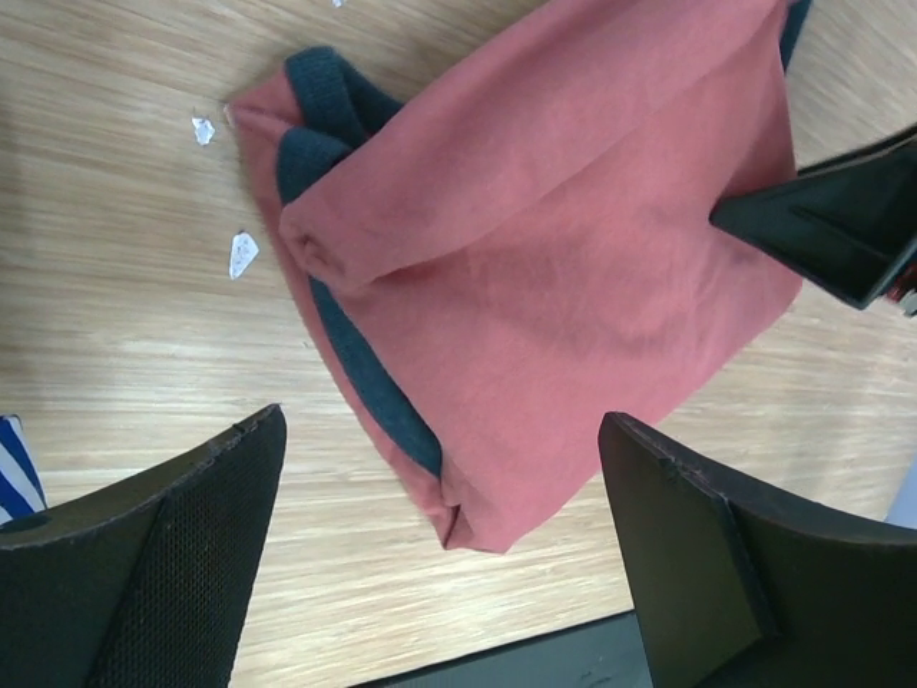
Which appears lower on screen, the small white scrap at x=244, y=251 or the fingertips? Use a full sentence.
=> The fingertips are lower in the 2D image.
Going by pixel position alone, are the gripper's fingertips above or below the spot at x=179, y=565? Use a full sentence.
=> In the image, the gripper's fingertips are above the spot at x=179, y=565.
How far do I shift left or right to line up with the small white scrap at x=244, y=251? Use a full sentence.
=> The off-center distance of the small white scrap at x=244, y=251 from the gripper centerline is 7.1 centimeters left.
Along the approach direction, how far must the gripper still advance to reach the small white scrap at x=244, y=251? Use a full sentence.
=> In the pointing direction, the distance still to close between the jaws and the small white scrap at x=244, y=251 is 7.0 centimeters.
